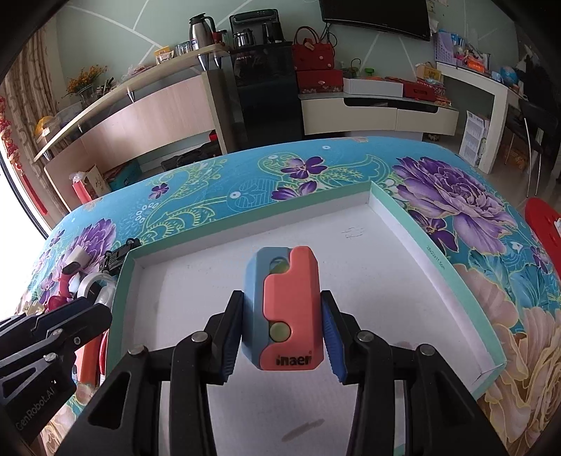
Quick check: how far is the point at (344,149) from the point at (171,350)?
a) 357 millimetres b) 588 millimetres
a) 357 millimetres
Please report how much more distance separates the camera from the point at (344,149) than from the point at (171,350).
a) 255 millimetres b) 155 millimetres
a) 255 millimetres
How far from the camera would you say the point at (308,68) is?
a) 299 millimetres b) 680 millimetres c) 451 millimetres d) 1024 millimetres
d) 1024 millimetres
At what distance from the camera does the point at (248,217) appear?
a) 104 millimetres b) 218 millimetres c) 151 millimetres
b) 218 millimetres
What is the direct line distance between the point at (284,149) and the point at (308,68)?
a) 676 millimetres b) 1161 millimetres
b) 1161 millimetres
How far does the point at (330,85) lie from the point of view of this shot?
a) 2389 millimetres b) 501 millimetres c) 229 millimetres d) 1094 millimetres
d) 1094 millimetres
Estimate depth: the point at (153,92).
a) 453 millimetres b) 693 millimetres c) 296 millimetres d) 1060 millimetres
d) 1060 millimetres
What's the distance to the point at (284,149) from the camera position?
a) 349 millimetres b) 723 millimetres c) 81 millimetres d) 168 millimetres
a) 349 millimetres
